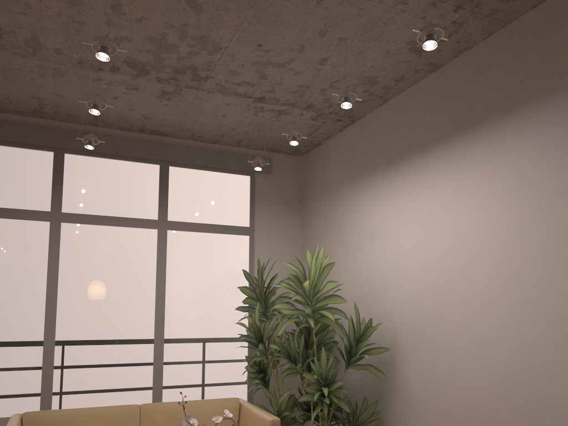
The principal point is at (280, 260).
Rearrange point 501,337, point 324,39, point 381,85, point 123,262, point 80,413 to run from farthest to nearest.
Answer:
point 123,262 → point 381,85 → point 80,413 → point 324,39 → point 501,337

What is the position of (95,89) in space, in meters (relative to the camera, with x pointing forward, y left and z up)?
(4.11, 1.55, 1.44)

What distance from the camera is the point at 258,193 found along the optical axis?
5.61 m

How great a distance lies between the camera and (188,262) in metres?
5.21

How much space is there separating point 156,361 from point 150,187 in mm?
1807

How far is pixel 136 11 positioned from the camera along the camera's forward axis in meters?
3.03

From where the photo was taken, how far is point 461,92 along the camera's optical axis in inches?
138

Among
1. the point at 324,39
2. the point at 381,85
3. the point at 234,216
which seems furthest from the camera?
the point at 234,216

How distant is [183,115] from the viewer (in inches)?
183

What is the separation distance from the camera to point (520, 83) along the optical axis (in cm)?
304

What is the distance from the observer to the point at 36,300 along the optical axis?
181 inches

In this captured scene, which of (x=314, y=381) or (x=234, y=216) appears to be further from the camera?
(x=234, y=216)

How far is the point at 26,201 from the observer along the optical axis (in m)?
4.64

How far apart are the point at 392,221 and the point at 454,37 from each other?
148cm

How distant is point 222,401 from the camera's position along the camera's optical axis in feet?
13.1

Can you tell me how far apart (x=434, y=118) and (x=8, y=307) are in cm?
405

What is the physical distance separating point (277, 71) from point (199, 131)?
4.98ft

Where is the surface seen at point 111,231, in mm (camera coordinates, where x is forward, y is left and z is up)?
(4925, 1702, 291)

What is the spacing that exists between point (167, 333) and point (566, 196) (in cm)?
378

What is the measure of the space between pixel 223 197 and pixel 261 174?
552 millimetres

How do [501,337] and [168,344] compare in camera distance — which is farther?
[168,344]

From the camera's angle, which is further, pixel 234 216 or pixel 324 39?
pixel 234 216

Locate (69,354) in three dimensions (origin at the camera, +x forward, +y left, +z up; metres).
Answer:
(4.67, 2.02, -0.89)
